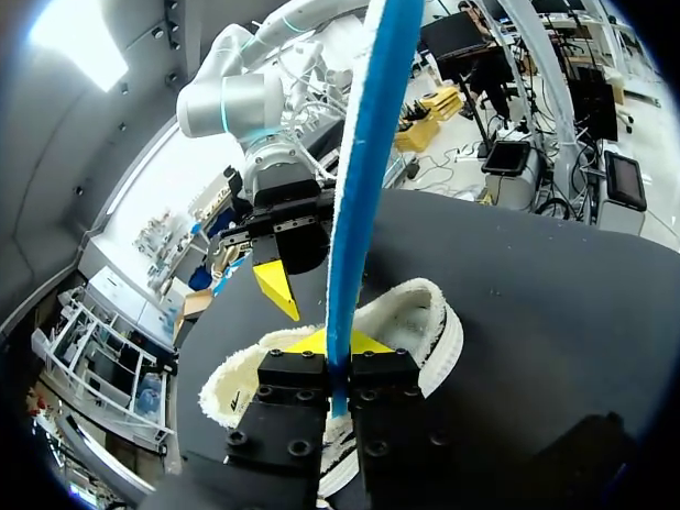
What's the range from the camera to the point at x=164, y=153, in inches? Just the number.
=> 124.1
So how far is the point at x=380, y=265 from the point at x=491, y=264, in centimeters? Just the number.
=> 13.4
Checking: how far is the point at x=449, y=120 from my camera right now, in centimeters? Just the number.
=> 200.6
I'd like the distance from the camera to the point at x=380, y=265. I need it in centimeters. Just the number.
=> 28.1
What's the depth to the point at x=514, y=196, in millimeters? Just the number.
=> 757
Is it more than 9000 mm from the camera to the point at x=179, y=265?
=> No.
